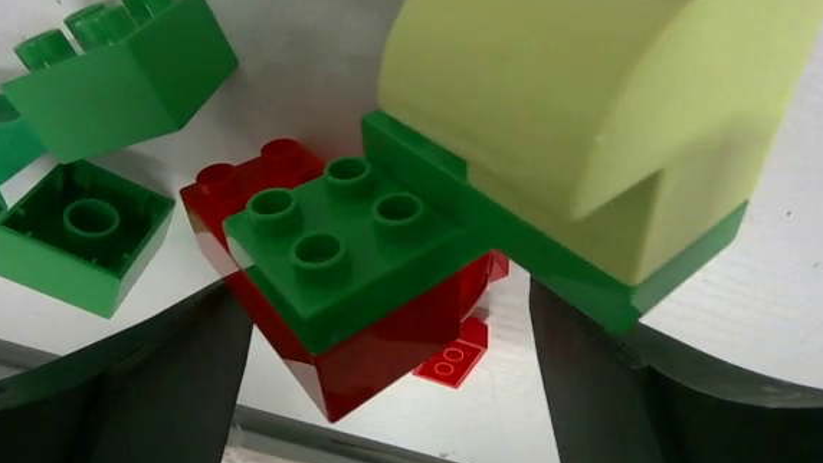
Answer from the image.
Query: Fingertip proximity: the pale yellow-green brick at column 607, row 95 or the green brick at column 84, row 232? Answer in a sentence.
Result: Of the two candidates, the pale yellow-green brick at column 607, row 95 and the green brick at column 84, row 232, the one nearest the TCP is the green brick.
